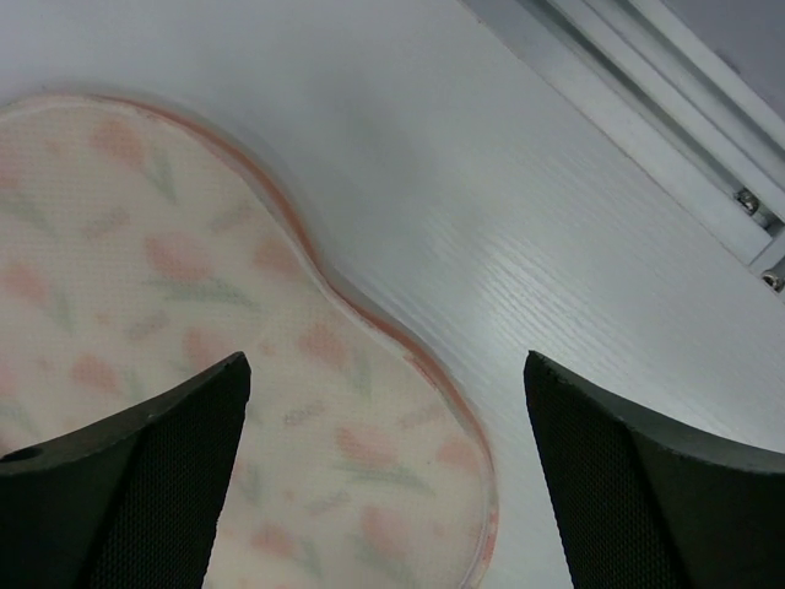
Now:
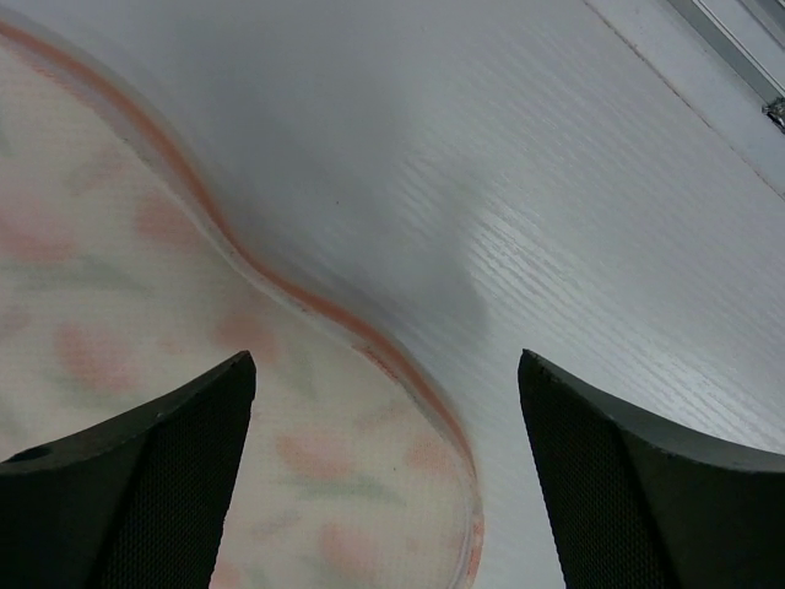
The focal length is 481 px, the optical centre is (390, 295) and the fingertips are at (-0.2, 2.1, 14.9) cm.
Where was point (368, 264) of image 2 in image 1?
[417, 294]
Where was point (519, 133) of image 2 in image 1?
[535, 205]
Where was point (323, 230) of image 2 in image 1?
[386, 266]
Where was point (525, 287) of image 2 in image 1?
[538, 322]
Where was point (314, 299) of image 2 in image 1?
[376, 318]
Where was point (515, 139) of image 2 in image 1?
[532, 209]
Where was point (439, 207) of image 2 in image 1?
[471, 253]
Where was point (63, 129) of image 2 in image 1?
[216, 189]
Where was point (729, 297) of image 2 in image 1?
[705, 340]
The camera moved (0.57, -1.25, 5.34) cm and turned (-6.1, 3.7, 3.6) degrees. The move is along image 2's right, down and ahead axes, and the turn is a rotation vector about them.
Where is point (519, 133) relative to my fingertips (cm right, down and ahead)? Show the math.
Match in image 1: (535, 205)
Lens distortion: small
With the camera's turn undone = (535, 205) rotated by (6.1, -3.7, -3.6) degrees = (498, 145)
Parallax in x = 498 - 519 = -21 px
Pixels from centre = 498 - 390 = 108 px
Depth = (focal length · move right - pixels from centre · move ahead) / parallax = (481 · 0.57 - 108 · 5.34) / (-21) = (274.17 - 576.72) / (-21) = -302.55 / (-21) = 14.4 cm
Right of the camera = (x - centre x) · depth / focal length = (519 - 390) · 14.4 / 481 = 3.9 cm
Down from the camera = (y - centre y) · depth / focal length = (133 - 295) · 14.4 / 481 = -4.8 cm
Offset = (right, down, depth) - fingertips = (3.9, -4.8, 14.4) - (-0.2, 2.1, 14.9) = (4.1, -6.9, -0.5) cm
Between the fingers? no
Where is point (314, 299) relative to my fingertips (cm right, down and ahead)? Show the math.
Match in image 1: (376, 318)
Lens distortion: small
With the camera's turn undone = (376, 318) rotated by (6.1, -3.7, -3.6) degrees = (345, 269)
Parallax in x = 345 - 314 = 31 px
Pixels from centre = 345 - 390 = -45 px
Depth = (focal length · move right - pixels from centre · move ahead) / parallax = (481 · 0.57 - (-45) · 5.34) / 31 = (274.17 - (-240.3)) / 31 = 514.47 / 31 = 16.6 cm
Right of the camera = (x - centre x) · depth / focal length = (314 - 390) · 16.6 / 481 = -2.6 cm
Down from the camera = (y - centre y) · depth / focal length = (299 - 295) · 16.6 / 481 = 0.1 cm
Offset = (right, down, depth) - fingertips = (-2.6, 0.1, 16.6) - (-0.2, 2.1, 14.9) = (-2.4, -2.0, 1.7) cm
Between the fingers? no
